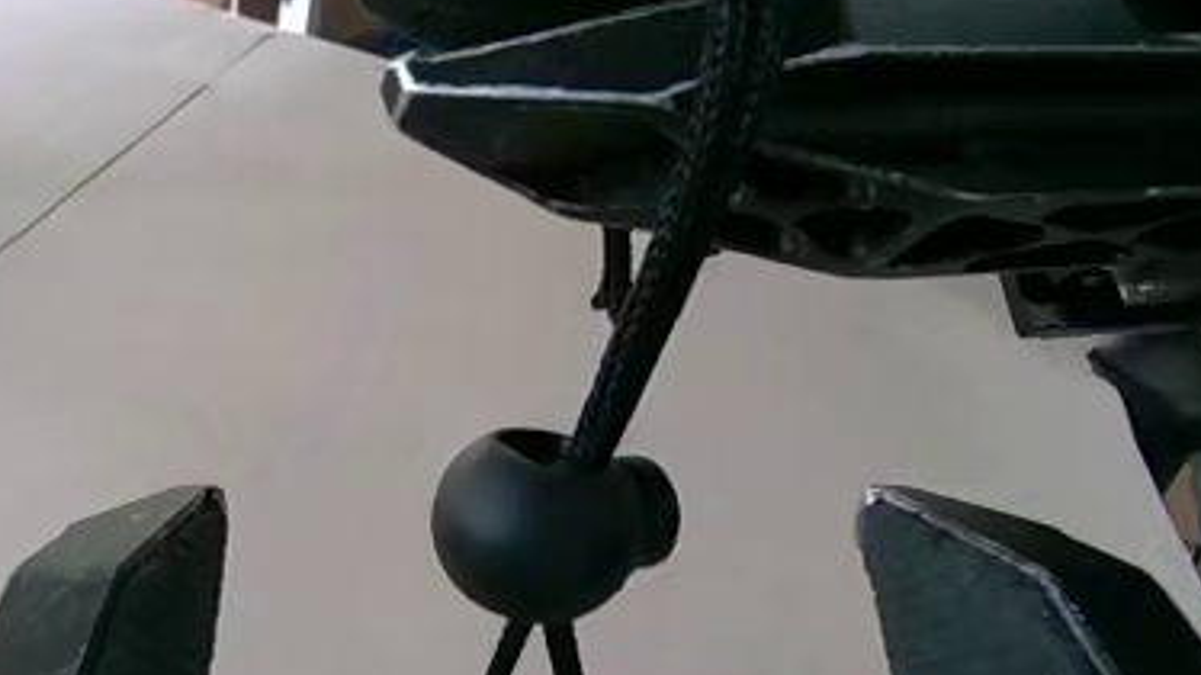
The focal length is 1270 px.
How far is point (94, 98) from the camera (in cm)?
50.7
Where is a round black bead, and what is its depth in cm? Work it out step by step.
Position in the image: (547, 525)
Edge pixels: (527, 621), (572, 457)
Size in the image = sqrt((572 - 527)^2 + (621 - 457)^2) = 170 px
Real size: about 1.4 cm
Depth = focal length * real size / size in the image = 1270 * 1.4 / 170 = 10.5 cm
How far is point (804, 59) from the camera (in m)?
0.091
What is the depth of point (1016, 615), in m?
0.078
